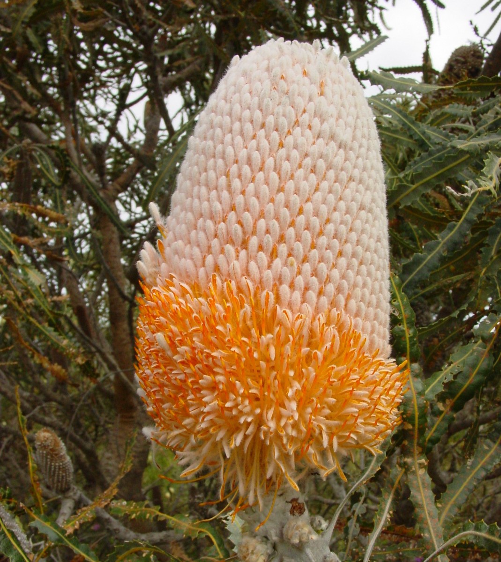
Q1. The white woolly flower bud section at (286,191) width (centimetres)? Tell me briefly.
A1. 7.4 cm wide.

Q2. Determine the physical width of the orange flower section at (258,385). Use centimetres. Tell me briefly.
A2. The orange flower section at (258,385): about 8.1 cm.

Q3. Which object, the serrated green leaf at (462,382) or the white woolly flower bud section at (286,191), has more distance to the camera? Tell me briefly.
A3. The serrated green leaf is more distant.

